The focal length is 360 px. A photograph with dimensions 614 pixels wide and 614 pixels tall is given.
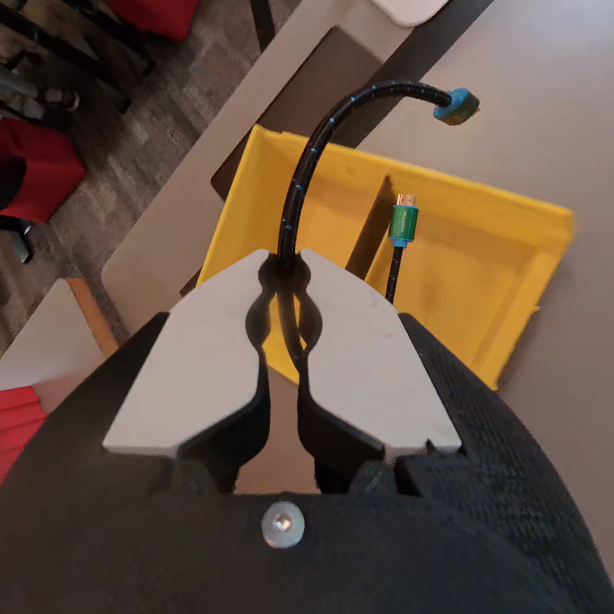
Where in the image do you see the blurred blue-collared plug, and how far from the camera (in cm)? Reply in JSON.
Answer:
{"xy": [457, 107], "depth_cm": 20.3}

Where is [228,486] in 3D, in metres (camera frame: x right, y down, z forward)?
(-0.103, 0.225, 0.470)

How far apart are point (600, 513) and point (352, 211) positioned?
35.6 cm

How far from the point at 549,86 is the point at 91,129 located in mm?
1990

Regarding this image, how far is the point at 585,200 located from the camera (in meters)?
0.33

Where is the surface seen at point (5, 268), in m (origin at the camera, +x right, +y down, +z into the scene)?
(-1.803, -0.232, 2.013)

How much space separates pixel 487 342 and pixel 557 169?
0.17 m

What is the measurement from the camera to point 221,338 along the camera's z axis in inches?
3.41

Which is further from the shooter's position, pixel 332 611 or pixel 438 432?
pixel 438 432

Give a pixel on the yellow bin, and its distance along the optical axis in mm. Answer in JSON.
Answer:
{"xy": [506, 268], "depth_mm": 353}

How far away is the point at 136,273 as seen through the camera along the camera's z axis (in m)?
0.56

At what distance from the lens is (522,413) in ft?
1.18

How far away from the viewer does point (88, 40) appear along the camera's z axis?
1.66 meters

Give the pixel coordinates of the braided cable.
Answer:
[304,171]

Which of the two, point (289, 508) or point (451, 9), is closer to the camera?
point (289, 508)

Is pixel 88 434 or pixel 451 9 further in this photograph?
pixel 451 9

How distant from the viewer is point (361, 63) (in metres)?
0.40

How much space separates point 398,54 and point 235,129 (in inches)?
8.85

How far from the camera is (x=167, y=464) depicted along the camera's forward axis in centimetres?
6.2

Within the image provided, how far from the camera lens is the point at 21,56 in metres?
1.76
